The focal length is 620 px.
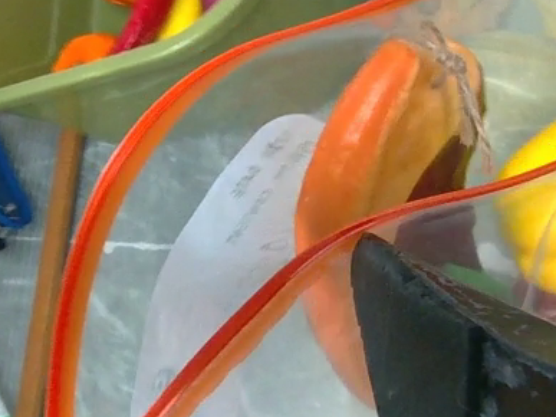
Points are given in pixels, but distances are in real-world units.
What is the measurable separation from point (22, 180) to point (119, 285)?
15.7 cm

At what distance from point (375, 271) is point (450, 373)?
3.8 centimetres

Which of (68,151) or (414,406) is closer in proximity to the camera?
(414,406)

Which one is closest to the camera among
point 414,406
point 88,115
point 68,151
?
point 414,406

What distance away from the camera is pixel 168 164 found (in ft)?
1.589

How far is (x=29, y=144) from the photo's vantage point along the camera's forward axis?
1.831 ft

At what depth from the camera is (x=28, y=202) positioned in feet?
1.730

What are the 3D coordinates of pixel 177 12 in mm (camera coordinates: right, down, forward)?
(-72, -139, 428)

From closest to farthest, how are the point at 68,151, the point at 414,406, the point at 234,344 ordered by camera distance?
1. the point at 414,406
2. the point at 234,344
3. the point at 68,151

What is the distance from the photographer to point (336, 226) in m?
0.159

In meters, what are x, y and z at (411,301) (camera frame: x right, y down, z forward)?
(0.023, 0.016, 0.113)

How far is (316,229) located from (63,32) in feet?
1.346

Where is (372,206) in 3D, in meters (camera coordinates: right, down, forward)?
(0.023, -0.001, 0.159)

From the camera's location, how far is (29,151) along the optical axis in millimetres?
556

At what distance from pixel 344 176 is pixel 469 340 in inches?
2.74

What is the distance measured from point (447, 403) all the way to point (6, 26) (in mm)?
446

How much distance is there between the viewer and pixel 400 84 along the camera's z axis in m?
0.152

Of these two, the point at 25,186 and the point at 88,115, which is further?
the point at 25,186

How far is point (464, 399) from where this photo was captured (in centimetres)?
9.3

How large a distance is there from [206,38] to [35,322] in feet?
1.046

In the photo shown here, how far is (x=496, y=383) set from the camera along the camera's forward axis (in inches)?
3.32

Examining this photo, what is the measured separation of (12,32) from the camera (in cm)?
44.6

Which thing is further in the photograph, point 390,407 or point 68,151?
point 68,151
